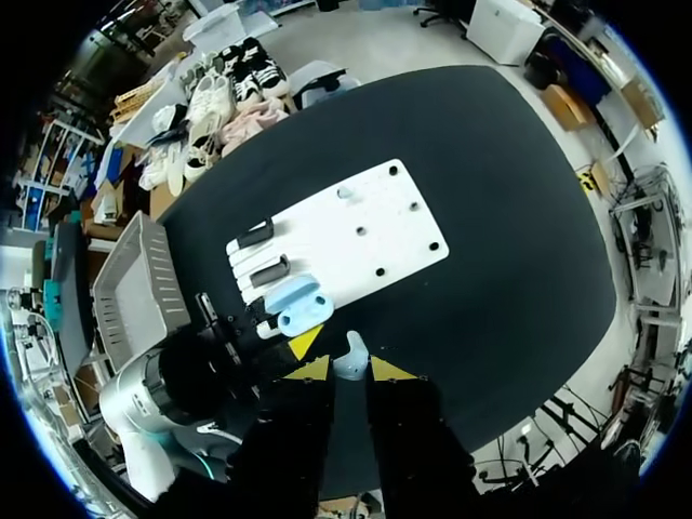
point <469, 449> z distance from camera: 28 centimetres
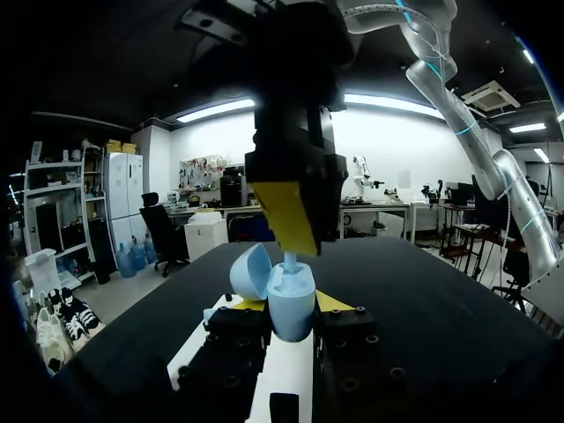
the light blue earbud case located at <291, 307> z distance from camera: 9 centimetres
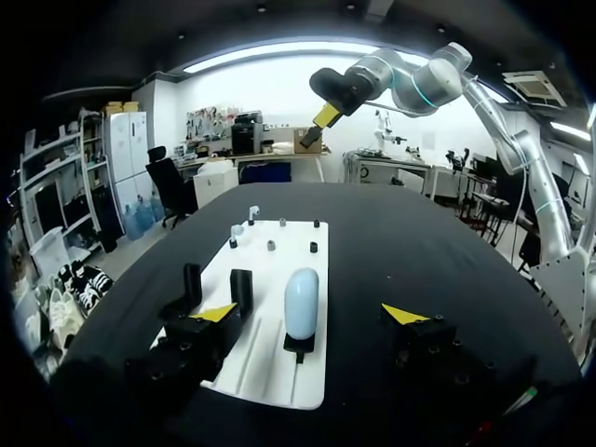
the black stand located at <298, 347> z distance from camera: 12 centimetres
